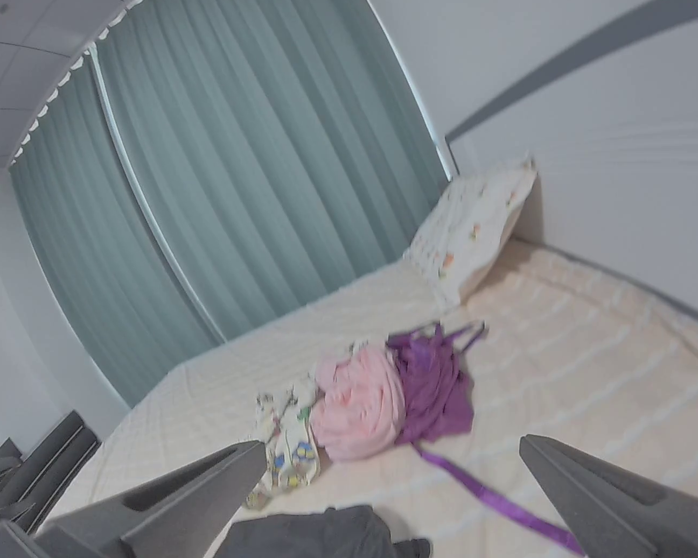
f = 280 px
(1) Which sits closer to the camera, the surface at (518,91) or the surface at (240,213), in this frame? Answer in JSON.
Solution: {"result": "surface at (518,91)"}
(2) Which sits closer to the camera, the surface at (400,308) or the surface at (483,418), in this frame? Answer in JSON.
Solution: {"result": "surface at (483,418)"}
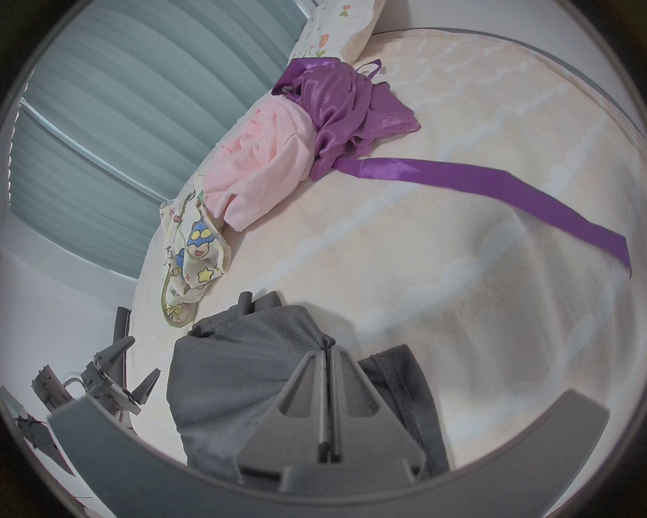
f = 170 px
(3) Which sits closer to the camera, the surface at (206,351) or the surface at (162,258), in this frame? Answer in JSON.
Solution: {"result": "surface at (206,351)"}
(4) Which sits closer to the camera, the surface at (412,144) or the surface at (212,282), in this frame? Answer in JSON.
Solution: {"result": "surface at (412,144)"}
